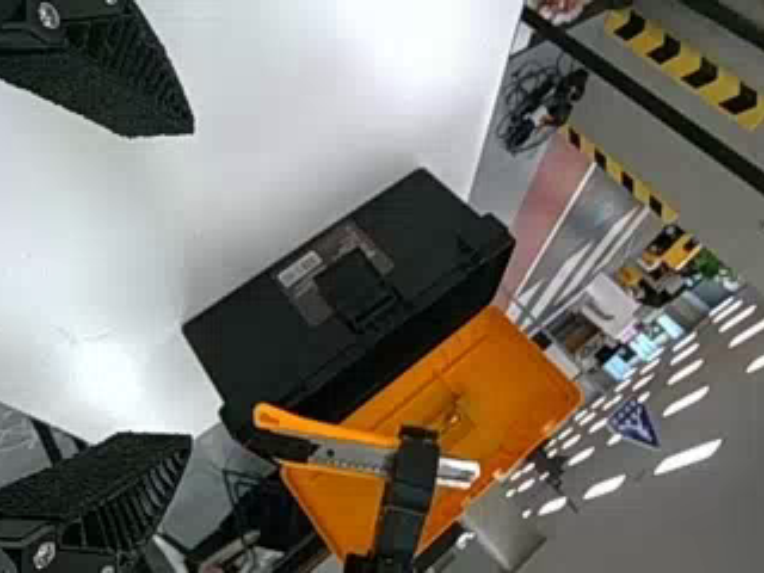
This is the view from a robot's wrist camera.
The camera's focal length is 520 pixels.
What is the longest measurement of the black toolbox?
(A) 33.4 cm (B) 122.8 cm (C) 79.5 cm (D) 51.5 cm

(A) 33.4 cm

